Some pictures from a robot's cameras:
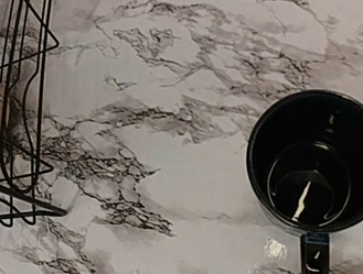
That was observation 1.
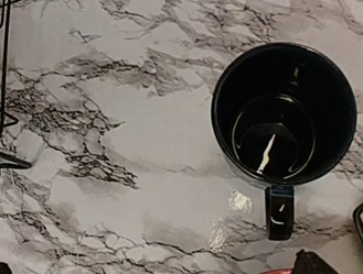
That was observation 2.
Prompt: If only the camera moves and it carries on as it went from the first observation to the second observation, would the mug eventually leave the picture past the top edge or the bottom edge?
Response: the top edge

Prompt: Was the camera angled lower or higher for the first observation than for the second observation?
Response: higher

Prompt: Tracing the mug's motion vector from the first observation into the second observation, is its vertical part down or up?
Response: up

